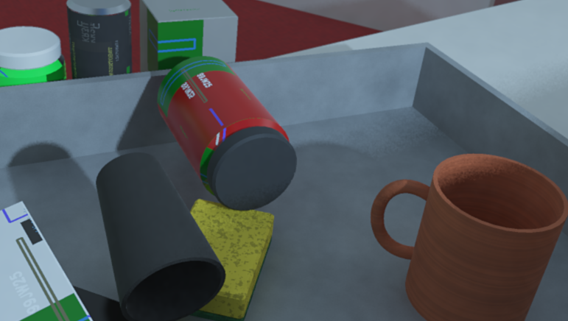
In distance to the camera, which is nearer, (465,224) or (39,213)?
(465,224)

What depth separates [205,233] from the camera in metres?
0.500

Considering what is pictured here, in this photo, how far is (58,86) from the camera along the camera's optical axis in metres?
0.570

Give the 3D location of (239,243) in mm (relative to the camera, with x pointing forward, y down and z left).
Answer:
(494, 60, 32)

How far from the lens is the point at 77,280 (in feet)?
1.590

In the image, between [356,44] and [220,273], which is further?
[356,44]

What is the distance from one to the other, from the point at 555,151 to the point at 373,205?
0.193 metres

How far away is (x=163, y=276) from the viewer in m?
0.454

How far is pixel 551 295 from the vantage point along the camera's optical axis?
1.708 ft

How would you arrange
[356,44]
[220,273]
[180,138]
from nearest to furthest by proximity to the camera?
1. [220,273]
2. [180,138]
3. [356,44]

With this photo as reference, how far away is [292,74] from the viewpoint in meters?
0.667

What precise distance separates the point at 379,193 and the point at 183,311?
0.525 ft

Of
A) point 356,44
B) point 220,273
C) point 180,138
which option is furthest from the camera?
point 356,44

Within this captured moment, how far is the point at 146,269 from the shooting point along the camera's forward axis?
391mm

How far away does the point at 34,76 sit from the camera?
1.896 feet

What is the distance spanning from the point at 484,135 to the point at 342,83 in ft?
0.491

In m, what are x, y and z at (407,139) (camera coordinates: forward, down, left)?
(0.698, -0.021, -0.126)

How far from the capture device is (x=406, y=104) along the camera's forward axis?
0.756 m

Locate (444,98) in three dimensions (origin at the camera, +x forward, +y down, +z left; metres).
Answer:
(0.707, -0.064, -0.166)

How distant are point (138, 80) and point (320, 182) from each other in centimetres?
18.4

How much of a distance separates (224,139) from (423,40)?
52.1 centimetres

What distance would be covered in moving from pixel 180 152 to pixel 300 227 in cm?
14.7
